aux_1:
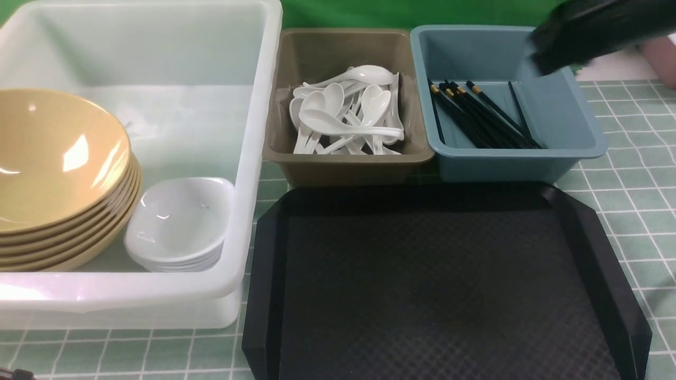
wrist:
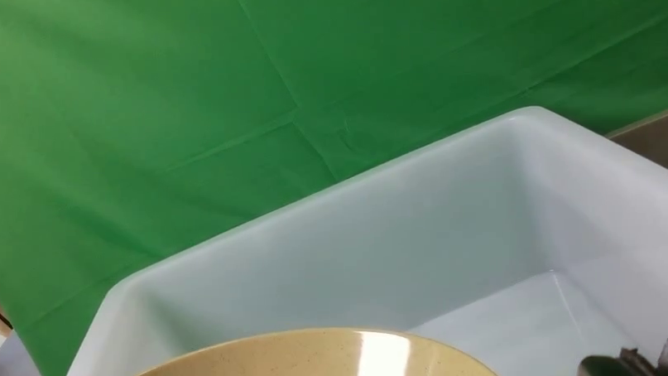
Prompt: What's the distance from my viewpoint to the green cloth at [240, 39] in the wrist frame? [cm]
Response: 66.0 centimeters

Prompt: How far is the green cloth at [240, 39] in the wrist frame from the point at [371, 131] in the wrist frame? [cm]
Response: 14.1 centimeters

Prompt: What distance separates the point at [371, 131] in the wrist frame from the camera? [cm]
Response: 68.3 centimeters

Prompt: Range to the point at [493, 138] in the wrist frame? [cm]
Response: 63.7 centimeters

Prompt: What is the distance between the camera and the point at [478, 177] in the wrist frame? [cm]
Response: 64.6 centimeters

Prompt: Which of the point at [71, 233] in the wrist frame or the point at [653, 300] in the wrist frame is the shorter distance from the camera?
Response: the point at [653, 300] in the wrist frame

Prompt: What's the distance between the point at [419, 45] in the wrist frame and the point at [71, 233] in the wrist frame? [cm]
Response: 36.2 centimeters

